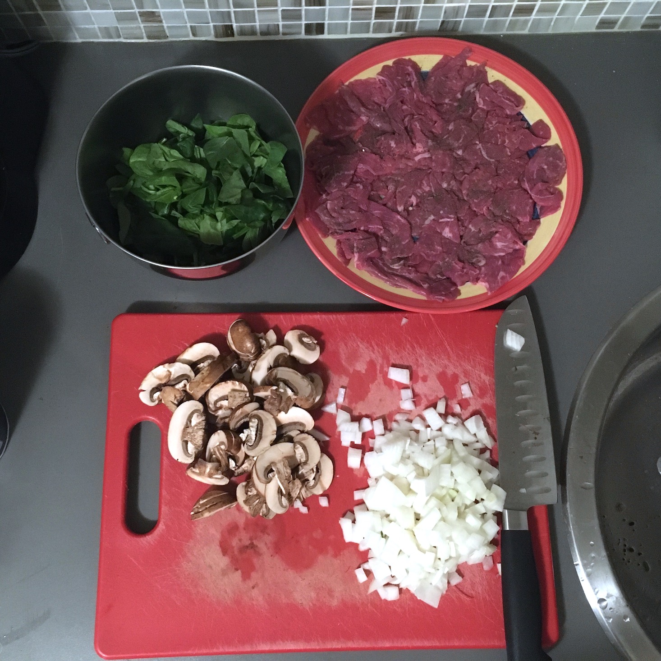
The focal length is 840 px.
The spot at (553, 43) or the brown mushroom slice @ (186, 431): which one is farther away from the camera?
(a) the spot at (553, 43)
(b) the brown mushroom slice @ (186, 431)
a
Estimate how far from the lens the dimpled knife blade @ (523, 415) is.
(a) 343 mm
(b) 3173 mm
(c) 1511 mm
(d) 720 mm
d
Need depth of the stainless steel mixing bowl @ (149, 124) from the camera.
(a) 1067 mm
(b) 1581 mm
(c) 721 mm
c
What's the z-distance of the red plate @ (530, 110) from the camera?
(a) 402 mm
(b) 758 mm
b
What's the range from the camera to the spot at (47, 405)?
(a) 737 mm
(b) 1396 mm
a
